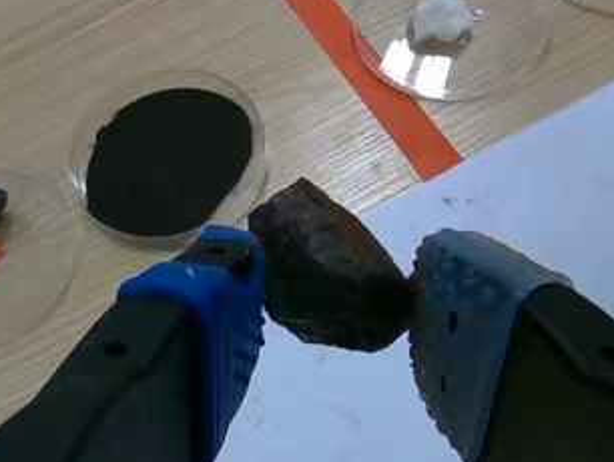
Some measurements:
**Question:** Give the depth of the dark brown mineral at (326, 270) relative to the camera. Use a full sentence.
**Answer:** The distance between the lens and the dark brown mineral at (326, 270) is 0.146 metres.

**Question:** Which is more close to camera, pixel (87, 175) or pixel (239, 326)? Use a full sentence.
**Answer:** When pixel (87, 175) and pixel (239, 326) are compared by distance to the camera, the closer is pixel (239, 326).

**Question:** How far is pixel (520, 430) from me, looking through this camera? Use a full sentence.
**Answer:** Seen from the camera, pixel (520, 430) lies at a depth of 0.117 metres.

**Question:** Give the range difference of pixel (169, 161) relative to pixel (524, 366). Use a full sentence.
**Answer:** Subtracting the depth of pixel (524, 366) from that of pixel (169, 161) gives 0.240 metres.

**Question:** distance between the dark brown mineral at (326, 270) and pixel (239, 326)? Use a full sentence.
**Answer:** The straight-line distance between the dark brown mineral at (326, 270) and pixel (239, 326) is 0.021 metres.

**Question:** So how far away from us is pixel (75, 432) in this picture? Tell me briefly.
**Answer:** The distance from the camera to pixel (75, 432) is 0.085 metres.

